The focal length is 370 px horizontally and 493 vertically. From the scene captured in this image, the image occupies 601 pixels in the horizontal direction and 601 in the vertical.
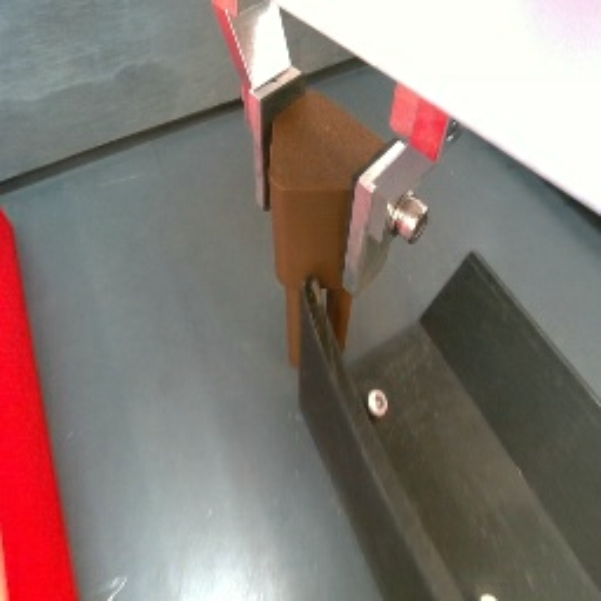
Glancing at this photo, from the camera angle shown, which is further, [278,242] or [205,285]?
[205,285]

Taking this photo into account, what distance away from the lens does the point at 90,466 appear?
0.18 meters

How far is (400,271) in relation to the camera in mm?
233

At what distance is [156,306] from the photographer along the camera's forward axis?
22.0 cm

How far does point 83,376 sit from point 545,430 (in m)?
0.23

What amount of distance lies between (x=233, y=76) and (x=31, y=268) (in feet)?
0.62

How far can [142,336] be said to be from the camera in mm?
211

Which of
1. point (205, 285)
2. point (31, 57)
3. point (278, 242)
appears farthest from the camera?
point (31, 57)

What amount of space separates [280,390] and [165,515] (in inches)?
2.75

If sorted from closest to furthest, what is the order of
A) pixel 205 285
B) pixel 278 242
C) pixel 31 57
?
1. pixel 278 242
2. pixel 205 285
3. pixel 31 57

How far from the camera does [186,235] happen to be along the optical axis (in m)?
0.25

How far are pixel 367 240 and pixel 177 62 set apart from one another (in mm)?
242

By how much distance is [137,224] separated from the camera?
9.94 inches

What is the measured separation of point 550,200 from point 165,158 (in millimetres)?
289

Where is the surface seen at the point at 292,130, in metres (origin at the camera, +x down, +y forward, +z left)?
(-0.047, 0.133, 0.000)

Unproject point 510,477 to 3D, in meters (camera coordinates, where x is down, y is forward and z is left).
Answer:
(0.060, 0.166, -0.099)

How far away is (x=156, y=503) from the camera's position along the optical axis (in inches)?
6.64

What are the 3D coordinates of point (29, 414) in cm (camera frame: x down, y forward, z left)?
(3.9, 17.1, 12.4)

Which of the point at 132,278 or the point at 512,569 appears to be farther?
the point at 132,278

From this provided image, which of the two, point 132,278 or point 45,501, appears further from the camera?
point 132,278

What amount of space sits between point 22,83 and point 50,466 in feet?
0.70

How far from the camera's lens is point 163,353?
0.20 metres

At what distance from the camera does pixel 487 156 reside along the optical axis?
0.943 feet
